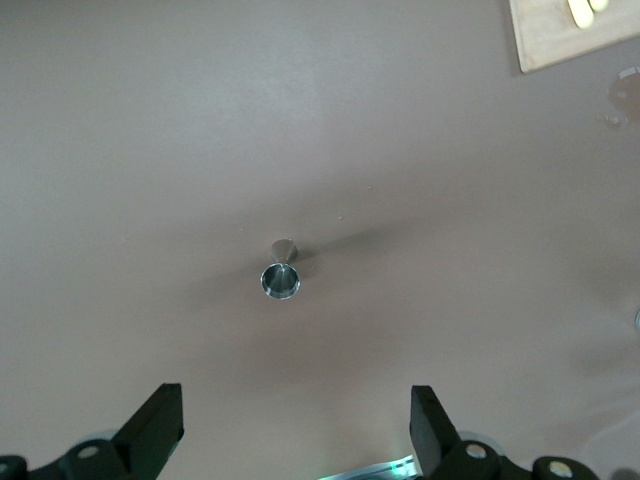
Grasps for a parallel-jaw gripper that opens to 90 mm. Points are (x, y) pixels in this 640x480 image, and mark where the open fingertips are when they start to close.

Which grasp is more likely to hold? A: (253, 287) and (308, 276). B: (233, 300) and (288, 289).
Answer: A

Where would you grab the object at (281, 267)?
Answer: [[254, 272], [305, 277]]

